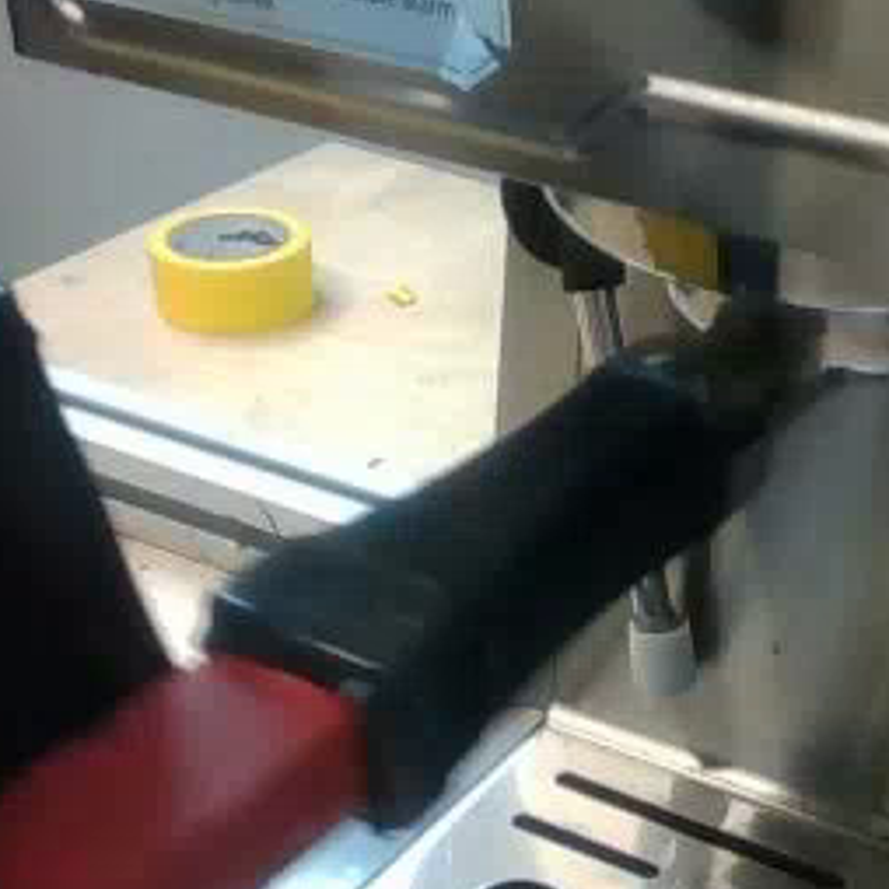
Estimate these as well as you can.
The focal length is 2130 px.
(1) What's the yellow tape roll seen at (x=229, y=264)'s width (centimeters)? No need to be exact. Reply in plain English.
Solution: The width of the yellow tape roll seen at (x=229, y=264) is 5 cm.
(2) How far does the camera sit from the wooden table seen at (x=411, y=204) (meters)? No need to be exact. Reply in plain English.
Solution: The distance between the lens and the wooden table seen at (x=411, y=204) is 0.83 m.
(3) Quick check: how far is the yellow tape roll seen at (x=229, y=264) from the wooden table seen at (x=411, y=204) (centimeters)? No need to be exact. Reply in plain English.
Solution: The 3D distance between the yellow tape roll seen at (x=229, y=264) and the wooden table seen at (x=411, y=204) comes to 13 cm.
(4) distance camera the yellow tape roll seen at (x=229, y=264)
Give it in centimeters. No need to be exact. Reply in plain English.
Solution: The depth of the yellow tape roll seen at (x=229, y=264) is 72 cm.
